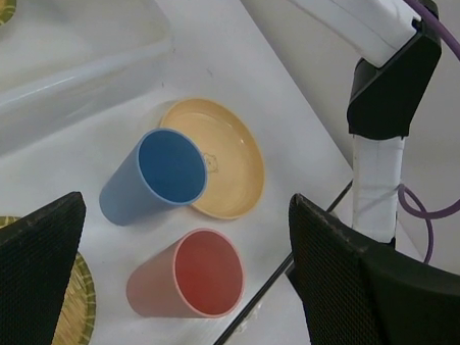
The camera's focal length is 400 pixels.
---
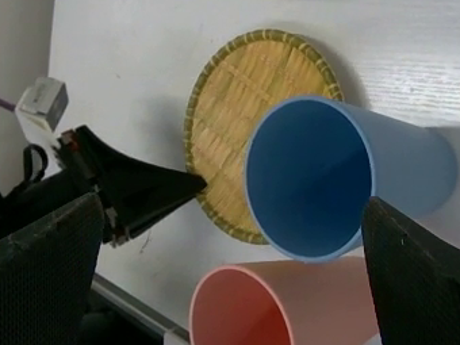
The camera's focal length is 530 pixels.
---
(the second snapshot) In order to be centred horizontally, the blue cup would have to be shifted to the left.
